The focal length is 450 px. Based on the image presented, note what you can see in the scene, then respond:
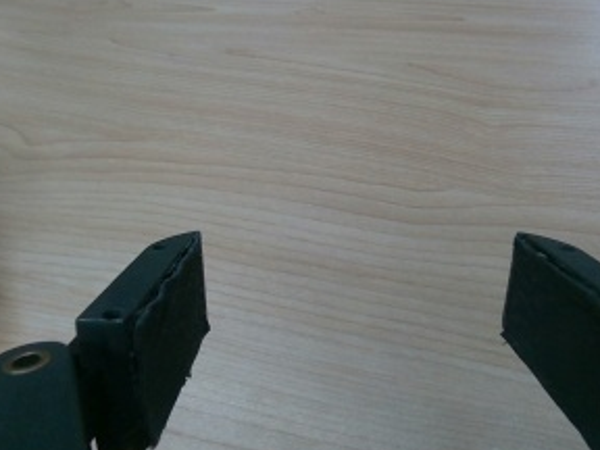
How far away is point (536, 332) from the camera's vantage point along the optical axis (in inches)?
3.29

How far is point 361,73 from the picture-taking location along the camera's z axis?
0.257m

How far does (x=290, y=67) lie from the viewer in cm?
27.1

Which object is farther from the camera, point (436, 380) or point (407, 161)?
point (407, 161)

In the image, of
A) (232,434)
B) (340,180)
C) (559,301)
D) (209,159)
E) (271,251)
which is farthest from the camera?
(209,159)

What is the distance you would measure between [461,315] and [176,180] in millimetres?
142

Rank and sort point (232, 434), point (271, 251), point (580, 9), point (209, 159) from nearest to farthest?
point (232, 434)
point (271, 251)
point (209, 159)
point (580, 9)

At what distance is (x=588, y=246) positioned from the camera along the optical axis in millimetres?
166

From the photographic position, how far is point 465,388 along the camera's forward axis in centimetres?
13.9

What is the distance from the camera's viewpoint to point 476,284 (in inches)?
6.39

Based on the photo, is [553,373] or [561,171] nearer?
[553,373]

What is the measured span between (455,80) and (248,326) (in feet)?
0.568

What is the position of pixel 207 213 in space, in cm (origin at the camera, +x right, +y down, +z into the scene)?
(-4.1, -0.5, 20.2)

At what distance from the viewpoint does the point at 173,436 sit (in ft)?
0.466

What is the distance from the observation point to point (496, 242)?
0.566 feet

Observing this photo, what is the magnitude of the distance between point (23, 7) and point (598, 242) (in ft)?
1.445

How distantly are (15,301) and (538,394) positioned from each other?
19.5 cm

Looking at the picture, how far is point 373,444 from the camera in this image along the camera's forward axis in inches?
5.22

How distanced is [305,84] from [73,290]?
0.159m

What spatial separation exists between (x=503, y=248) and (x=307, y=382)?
8.9 cm

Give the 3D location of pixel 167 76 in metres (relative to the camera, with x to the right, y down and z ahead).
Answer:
(-0.081, -0.091, 0.281)

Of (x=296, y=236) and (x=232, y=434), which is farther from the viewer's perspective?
(x=296, y=236)

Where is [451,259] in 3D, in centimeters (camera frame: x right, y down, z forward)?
(5.8, 1.3, 17.0)
